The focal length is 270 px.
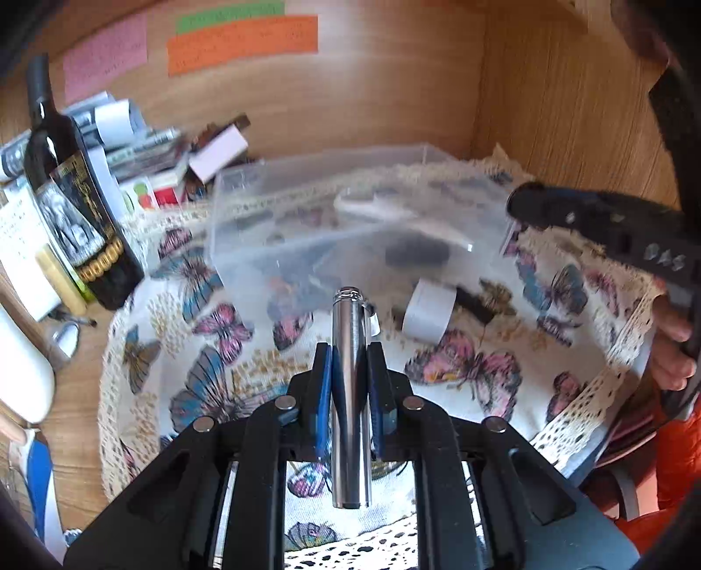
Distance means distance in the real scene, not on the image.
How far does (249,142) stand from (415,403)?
38.6cm

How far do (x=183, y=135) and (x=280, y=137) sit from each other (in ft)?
0.509

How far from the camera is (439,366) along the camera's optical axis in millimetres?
175

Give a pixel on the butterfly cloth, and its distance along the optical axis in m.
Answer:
[210,386], 0.157 m

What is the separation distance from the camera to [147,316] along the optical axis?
7.61 inches

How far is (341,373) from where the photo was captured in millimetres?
105

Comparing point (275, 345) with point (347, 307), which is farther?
point (275, 345)

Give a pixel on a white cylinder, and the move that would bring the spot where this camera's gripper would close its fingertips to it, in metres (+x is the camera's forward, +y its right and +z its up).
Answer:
[430, 312], offset (0.036, 0.051, 0.016)

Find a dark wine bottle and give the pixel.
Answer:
[74,205]

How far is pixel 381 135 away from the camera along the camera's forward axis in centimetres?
40.1

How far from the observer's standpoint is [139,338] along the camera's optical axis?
7.01 inches

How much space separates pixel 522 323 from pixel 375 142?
1.171ft

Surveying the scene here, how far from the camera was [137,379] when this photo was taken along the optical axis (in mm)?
151

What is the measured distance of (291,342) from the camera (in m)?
0.187

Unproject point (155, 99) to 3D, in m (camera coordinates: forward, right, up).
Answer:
(0.223, -0.262, 0.245)

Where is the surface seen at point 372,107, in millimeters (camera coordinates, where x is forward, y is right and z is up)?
(359, 34, 277)

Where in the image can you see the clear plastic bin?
(350, 219)

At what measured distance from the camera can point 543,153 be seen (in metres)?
0.314

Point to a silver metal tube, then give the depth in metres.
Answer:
[349,394], 0.098 metres

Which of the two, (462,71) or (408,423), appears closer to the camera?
(408,423)

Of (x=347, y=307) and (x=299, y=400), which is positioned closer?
(x=299, y=400)

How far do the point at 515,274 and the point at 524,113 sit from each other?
30.4cm
